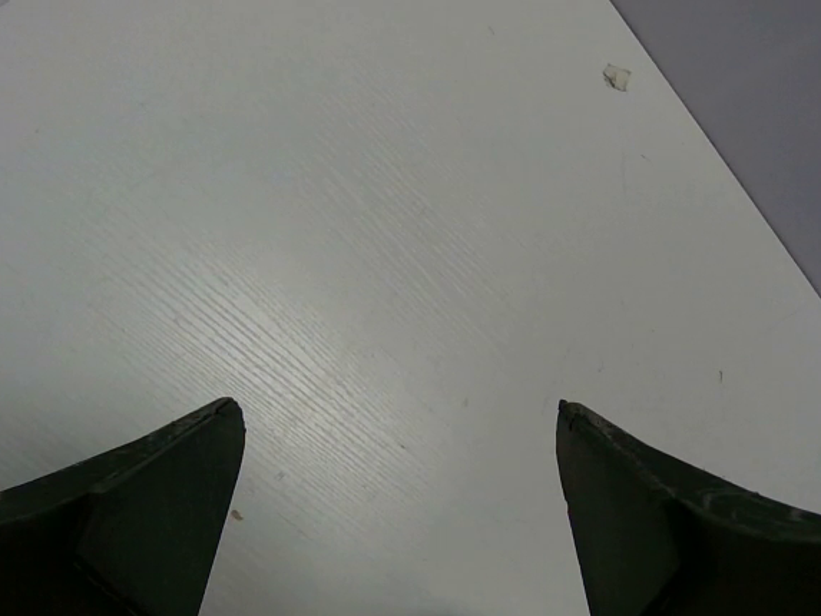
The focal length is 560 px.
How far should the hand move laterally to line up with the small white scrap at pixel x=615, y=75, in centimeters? 16.4 cm right
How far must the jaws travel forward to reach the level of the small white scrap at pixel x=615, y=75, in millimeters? approx. 382 mm
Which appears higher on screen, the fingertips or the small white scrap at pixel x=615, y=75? the small white scrap at pixel x=615, y=75
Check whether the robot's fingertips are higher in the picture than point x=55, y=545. yes
